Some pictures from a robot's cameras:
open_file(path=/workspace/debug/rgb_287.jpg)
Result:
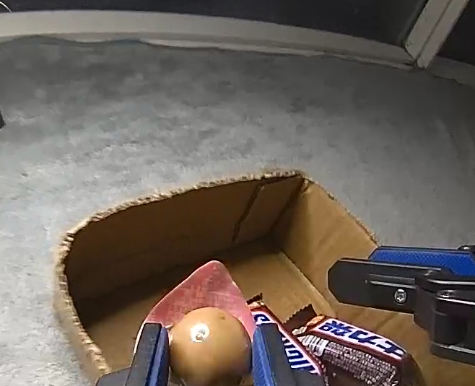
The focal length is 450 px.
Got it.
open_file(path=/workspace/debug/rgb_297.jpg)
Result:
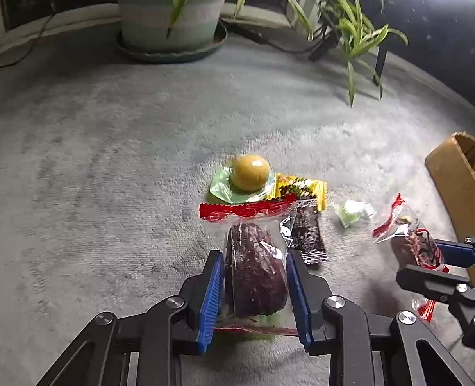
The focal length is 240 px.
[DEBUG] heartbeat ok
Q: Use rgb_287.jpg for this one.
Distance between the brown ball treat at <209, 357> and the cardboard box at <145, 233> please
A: Roughly 117 mm
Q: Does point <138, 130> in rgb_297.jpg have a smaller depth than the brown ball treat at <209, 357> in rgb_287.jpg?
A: No
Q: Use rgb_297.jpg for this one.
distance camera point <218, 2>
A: Roughly 210 mm
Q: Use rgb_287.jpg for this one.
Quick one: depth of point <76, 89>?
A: Roughly 371 mm
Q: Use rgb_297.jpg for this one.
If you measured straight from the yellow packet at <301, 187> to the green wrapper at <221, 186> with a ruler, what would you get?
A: Roughly 61 mm
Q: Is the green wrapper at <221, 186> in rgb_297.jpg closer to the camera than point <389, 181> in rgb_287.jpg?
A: Yes
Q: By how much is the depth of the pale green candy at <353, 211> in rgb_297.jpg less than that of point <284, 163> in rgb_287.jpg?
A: 219 mm
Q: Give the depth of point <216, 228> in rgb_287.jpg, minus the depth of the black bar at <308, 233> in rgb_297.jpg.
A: 100 mm
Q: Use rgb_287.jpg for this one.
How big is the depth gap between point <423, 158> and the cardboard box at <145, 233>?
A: Roughly 299 mm
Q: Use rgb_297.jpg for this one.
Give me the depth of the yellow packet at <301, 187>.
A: Roughly 182 mm
